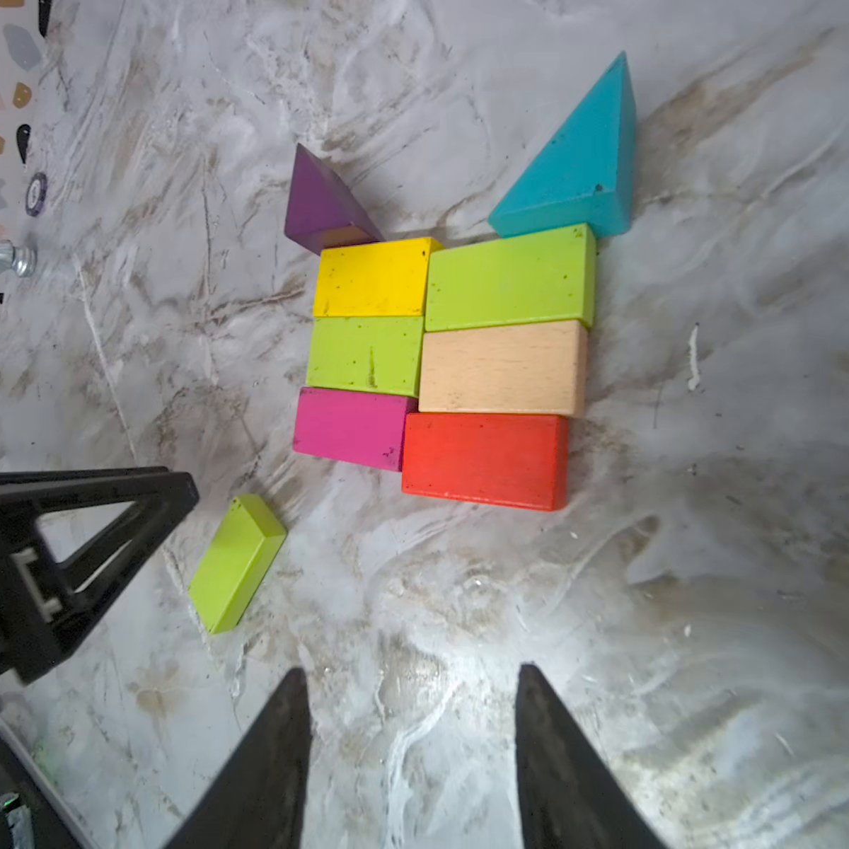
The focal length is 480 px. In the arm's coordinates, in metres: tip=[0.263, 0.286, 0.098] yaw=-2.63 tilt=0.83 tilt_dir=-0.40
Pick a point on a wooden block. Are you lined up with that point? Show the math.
Wooden block: at (501, 368)
Spot straight below the gripper: (551, 615)
Error right in the image ≈ -0.008 m
Error up in the image ≈ 0.079 m
Image right, in the arm's axes = (cos(yaw), sin(yaw)) = (cos(-2.63), sin(-2.63)) = (-0.872, -0.490)
Image up, in the arm's axes = (-sin(yaw), cos(yaw)) = (0.490, -0.872)
Move = error right × image right + error up × image up = -0.008 × (-0.872, -0.490) + 0.079 × (0.490, -0.872) = (0.046, -0.065) m
Target = tip + move = (0.263, 0.286) + (0.046, -0.065) = (0.309, 0.221) m
Distance to move = √(0.046² + (-0.065)²) = 0.080 m
Lined up (within 0.02 m)? 0.080 ≥ 0.02, so no
